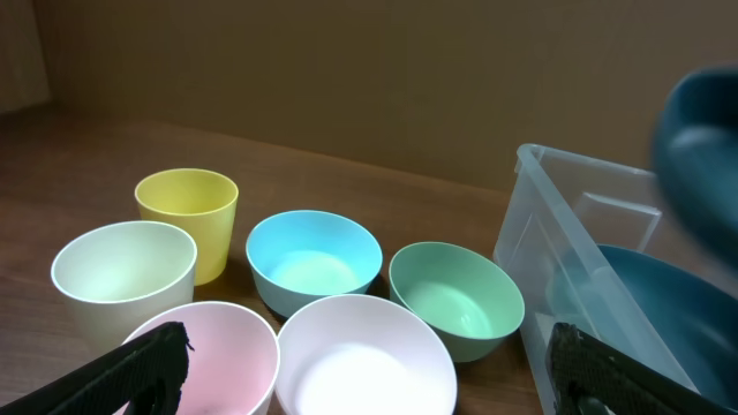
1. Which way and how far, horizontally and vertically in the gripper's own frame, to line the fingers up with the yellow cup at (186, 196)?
16.5 centimeters to the left, 6.6 centimeters down.
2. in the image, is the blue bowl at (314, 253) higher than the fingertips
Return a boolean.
True.
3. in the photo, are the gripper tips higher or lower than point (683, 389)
Higher.
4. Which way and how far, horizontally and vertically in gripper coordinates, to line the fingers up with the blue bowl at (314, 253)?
5.8 centimeters to the left, 14.0 centimeters down.
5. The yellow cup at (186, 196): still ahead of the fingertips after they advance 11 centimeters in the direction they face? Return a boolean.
True
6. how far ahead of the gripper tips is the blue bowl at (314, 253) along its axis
About 25.7 centimeters.
